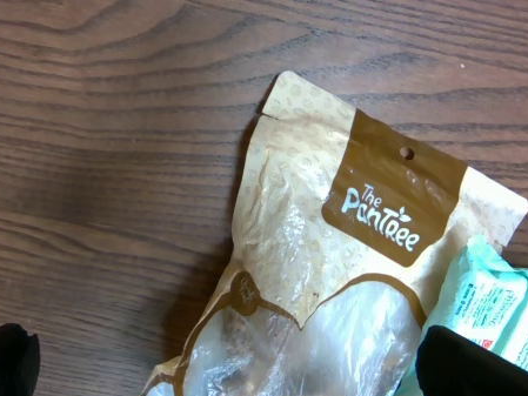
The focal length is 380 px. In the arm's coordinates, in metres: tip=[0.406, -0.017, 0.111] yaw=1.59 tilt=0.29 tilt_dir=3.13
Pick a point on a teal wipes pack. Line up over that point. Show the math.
Teal wipes pack: pixel (514, 309)
Going straight down, the gripper lands at: (210, 238)
Offset right in the image ≈ 0.147 m
Offset up in the image ≈ -0.026 m
Image right, in the arm's axes = (cos(yaw), sin(yaw)) = (cos(1.59), sin(1.59)) = (-0.019, 1.000)
Image up, in the arm's axes = (-sin(yaw), cos(yaw)) = (-1.000, -0.019)
Move = offset right · image right + offset up · image up = 0.147 · (-0.019, 1.000) + (-0.026) · (-1.000, -0.019) = (0.023, 0.147) m
Goal = tip + move = (0.406, -0.017) + (0.023, 0.147) = (0.429, 0.130) m
Length of the move = √(0.023² + 0.147²) = 0.149 m
Lined up to begin with (within 0.02 m)? 0.149 ≥ 0.02, so no
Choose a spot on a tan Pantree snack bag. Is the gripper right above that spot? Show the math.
Tan Pantree snack bag: pixel (362, 207)
Going straight down, the gripper lands at: (210, 238)
Offset right in the image ≈ 0.072 m
Offset up in the image ≈ 0.023 m
Image right, in the arm's axes = (cos(yaw), sin(yaw)) = (cos(1.59), sin(1.59)) = (-0.019, 1.000)
Image up, in the arm's axes = (-sin(yaw), cos(yaw)) = (-1.000, -0.019)
Move = offset right · image right + offset up · image up = 0.072 · (-0.019, 1.000) + 0.023 · (-1.000, -0.019) = (-0.024, 0.072) m
Goal = tip + move = (0.406, -0.017) + (-0.024, 0.072) = (0.382, 0.055) m
Length of the move = √((-0.024)² + 0.072²) = 0.076 m
Lined up (within 0.02 m)? 0.076 ≥ 0.02, so no
